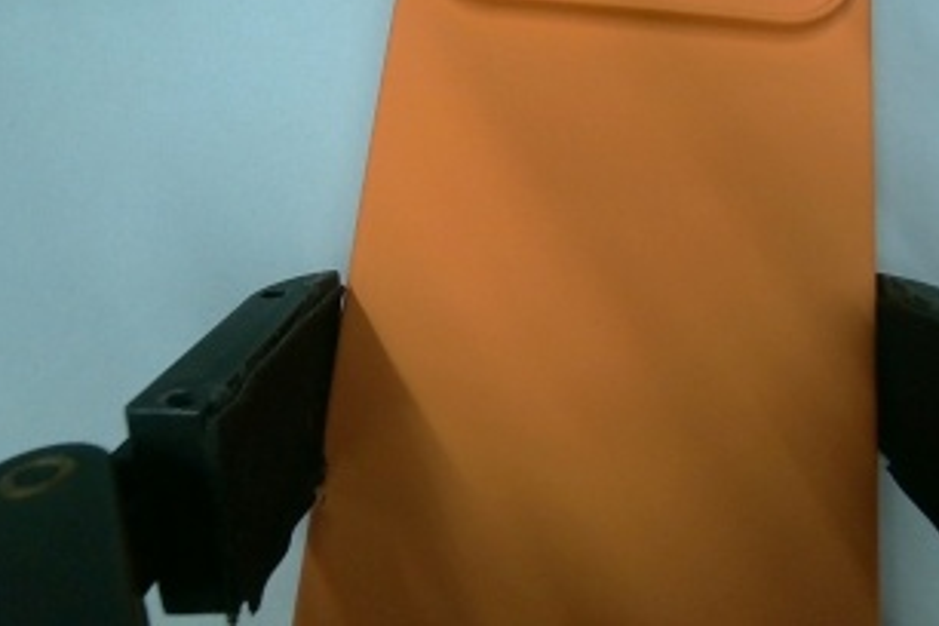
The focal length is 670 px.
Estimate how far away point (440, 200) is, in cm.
8.5
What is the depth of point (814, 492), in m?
0.076
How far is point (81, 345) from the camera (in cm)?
10.5
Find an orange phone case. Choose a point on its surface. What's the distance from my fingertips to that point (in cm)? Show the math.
Where the fingertips would meet: at (585, 296), depth ≈ 11.2 cm
Orange phone case: at (602, 443), depth ≈ 7.8 cm
Forward = object depth - fingertip depth = 7.8 - 11.2 = -3.4 cm
Right of the fingertips ≈ -0.1 cm
Down from the fingertips ≈ 1.5 cm
Total distance = √(forward² + right² + down²) = √((-3.4)² + (-0.1)² + 1.5²) = 3.7 cm
